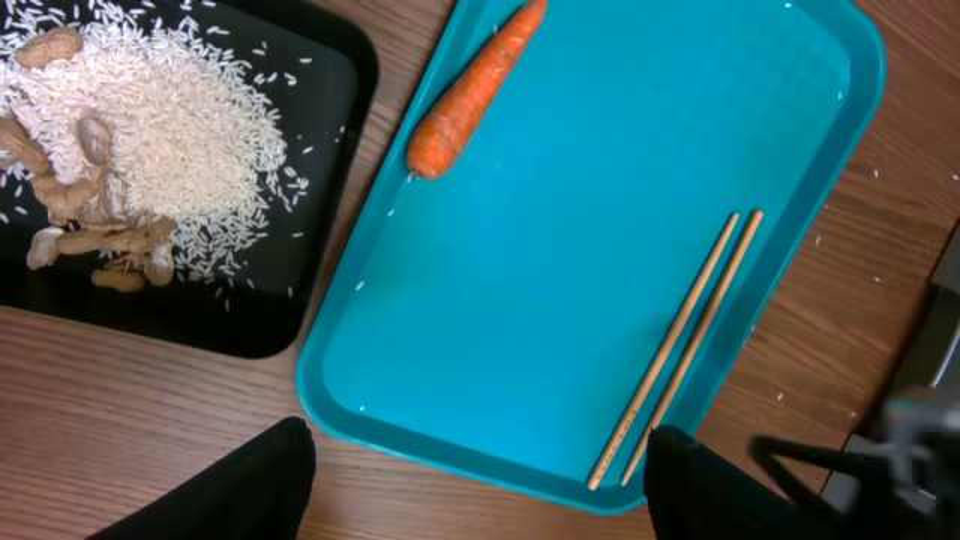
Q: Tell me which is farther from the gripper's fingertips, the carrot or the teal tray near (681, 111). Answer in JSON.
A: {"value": "teal tray"}
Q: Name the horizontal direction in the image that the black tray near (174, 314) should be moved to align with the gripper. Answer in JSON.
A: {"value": "right"}
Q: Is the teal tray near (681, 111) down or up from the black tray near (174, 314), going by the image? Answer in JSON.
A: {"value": "up"}
